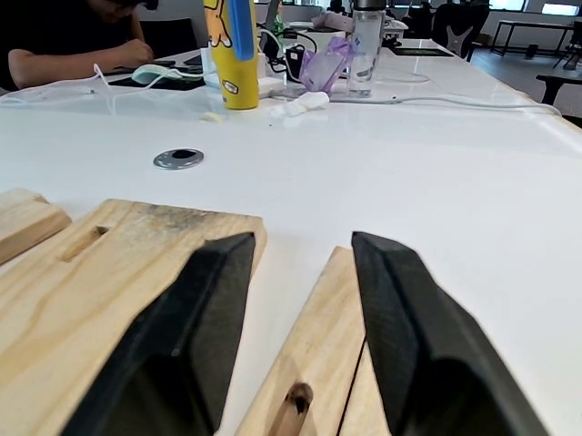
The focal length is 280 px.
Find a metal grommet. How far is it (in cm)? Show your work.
Position in the image: (180, 158)
Edge pixels: (154, 159), (202, 159)
Apparent size = 202 - 154 = 48 px
Physical size: about 5.9 cm
Depth = focal length * physical size / apparent size = 280 * 5.9 / 48 = 34.4 cm
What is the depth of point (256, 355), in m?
0.15
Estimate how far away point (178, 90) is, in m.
0.64
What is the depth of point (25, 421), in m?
0.10
